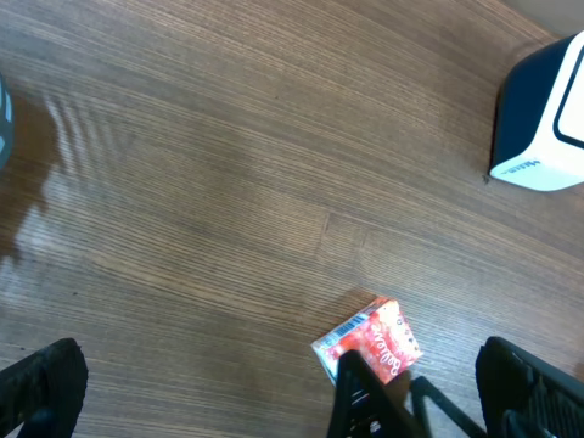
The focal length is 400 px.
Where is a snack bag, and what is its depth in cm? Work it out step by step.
Location: (375, 333)
Edges: (349, 320), (390, 379)
Size in the image = √((390 − 349)² + (379 − 320)²) = 72 px
Actual size ≈ 5.9 cm
Distance from the camera = focal length × actual size / size in the image = 400 × 5.9 / 72 = 32.8 cm
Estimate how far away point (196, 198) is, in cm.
30.1
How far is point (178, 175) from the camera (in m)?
0.299
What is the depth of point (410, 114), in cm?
36.7
